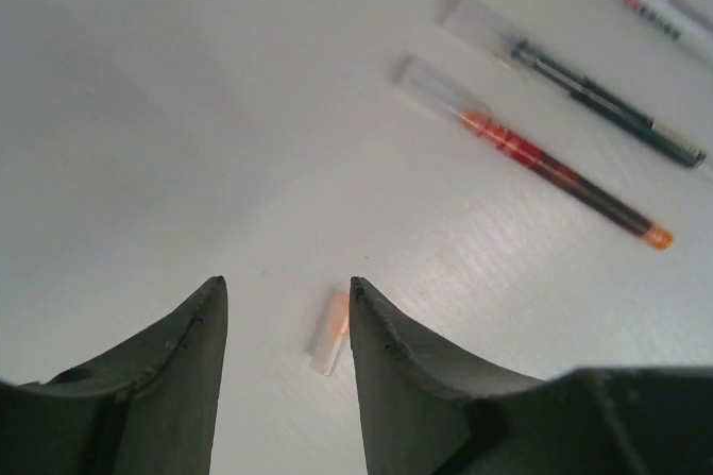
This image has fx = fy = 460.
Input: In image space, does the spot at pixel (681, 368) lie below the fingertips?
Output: Yes.
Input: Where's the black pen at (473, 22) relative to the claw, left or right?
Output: Right.
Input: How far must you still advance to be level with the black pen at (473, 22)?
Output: Around 10.7 centimetres.
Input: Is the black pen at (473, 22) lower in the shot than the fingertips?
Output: No.
